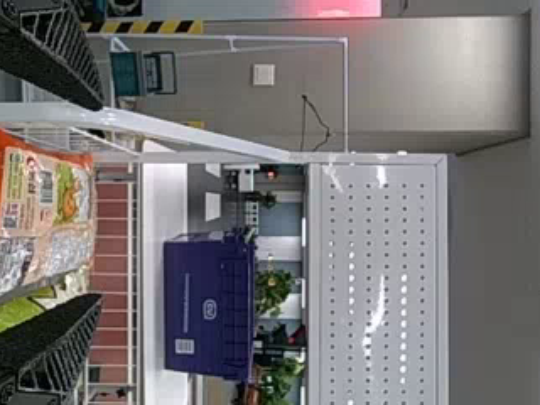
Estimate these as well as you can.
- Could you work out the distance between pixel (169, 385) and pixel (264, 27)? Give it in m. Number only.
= 1.93
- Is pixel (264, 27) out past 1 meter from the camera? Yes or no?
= Yes
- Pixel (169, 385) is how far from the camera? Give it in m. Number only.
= 1.42
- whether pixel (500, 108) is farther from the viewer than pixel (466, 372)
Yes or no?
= No
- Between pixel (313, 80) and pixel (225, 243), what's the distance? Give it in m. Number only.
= 1.28
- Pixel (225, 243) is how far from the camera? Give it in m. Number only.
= 1.33
